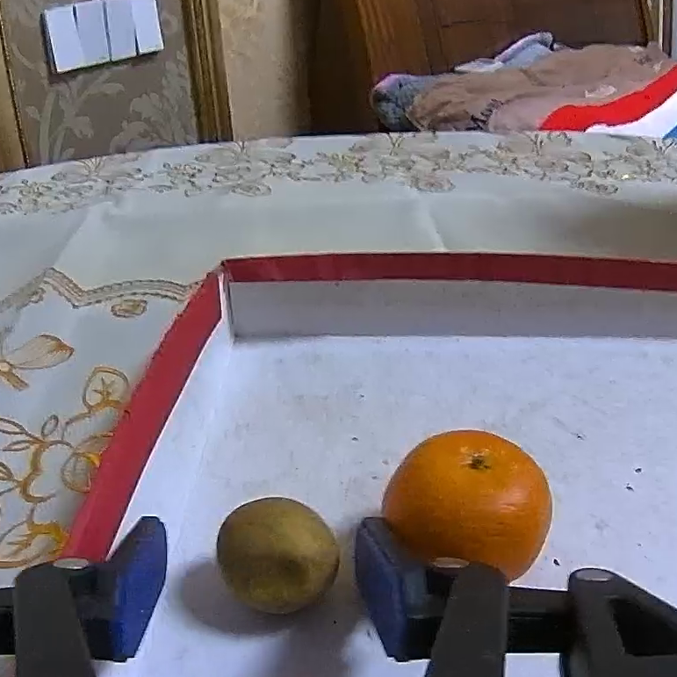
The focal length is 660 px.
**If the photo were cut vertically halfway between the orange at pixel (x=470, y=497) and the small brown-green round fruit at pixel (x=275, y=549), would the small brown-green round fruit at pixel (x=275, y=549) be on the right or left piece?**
left

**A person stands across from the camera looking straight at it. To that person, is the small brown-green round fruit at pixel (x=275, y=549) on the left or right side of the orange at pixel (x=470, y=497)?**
right

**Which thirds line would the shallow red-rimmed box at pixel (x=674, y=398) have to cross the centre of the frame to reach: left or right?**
left

